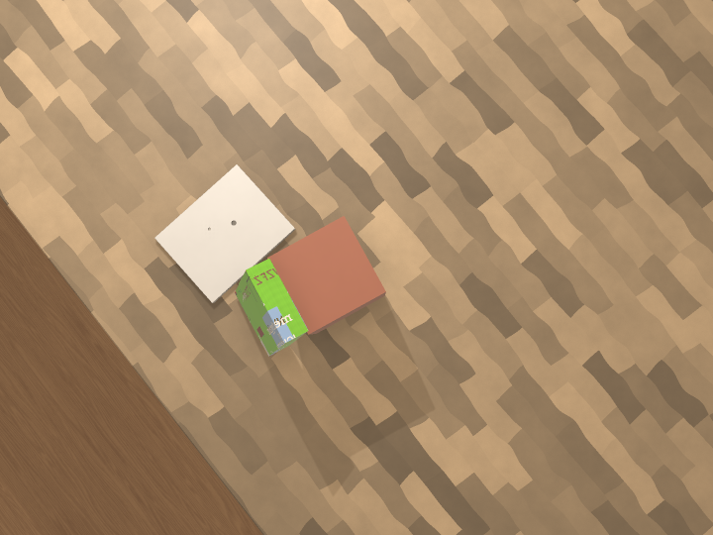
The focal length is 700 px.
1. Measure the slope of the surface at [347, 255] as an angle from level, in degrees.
~0 degrees
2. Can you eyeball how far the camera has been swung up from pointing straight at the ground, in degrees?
~5 degrees
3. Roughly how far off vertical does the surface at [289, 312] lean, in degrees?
~71 degrees
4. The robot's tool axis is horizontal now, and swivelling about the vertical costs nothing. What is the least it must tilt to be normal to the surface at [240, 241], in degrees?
~90 degrees
